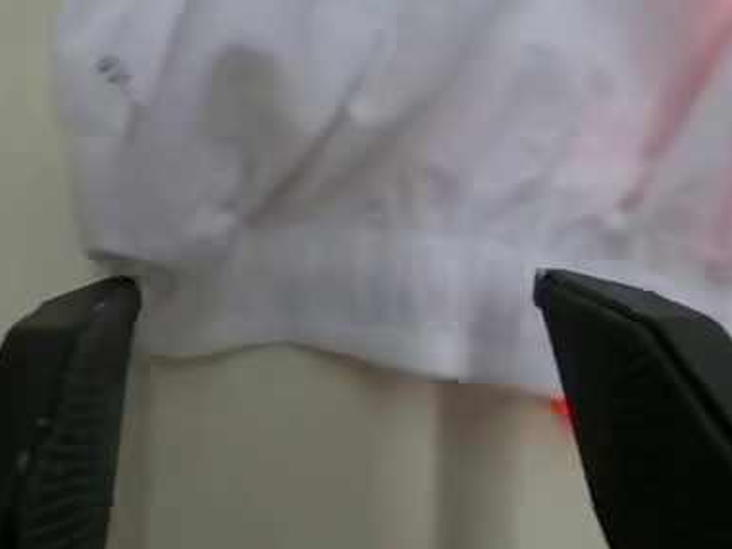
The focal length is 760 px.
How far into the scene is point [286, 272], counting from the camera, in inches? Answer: Approximately 4.4 in.
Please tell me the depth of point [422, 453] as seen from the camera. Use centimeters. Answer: It's 12.6 cm away.
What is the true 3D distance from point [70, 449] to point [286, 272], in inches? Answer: 1.9 in
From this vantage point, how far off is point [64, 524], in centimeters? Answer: The depth is 6.7 cm.
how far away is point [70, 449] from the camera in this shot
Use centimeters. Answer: I'd say 6.8 cm.
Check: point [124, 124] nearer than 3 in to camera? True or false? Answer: false
